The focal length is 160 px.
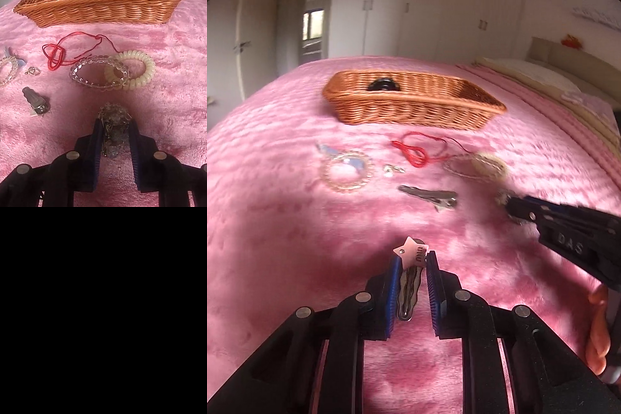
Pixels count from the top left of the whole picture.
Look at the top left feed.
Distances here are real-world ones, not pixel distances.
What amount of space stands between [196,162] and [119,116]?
2.89 inches

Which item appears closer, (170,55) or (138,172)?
(138,172)

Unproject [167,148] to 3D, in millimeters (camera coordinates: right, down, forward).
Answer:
(49, 36, 117)

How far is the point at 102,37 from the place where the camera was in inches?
8.47

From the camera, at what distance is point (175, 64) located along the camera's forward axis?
166 mm

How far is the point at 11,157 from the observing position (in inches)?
5.16

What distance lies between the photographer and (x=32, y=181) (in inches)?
2.66

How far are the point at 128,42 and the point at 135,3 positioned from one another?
0.055 meters

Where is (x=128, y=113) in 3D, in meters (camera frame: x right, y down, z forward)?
(0.021, 0.008, 0.140)

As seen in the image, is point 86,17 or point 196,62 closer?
point 196,62

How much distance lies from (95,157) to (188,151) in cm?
7.5

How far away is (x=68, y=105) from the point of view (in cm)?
15.6

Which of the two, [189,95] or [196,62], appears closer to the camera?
[189,95]

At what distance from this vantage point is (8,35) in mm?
283

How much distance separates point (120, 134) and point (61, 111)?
63 mm

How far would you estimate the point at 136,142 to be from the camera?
0.093 metres

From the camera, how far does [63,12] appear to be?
22.3 cm
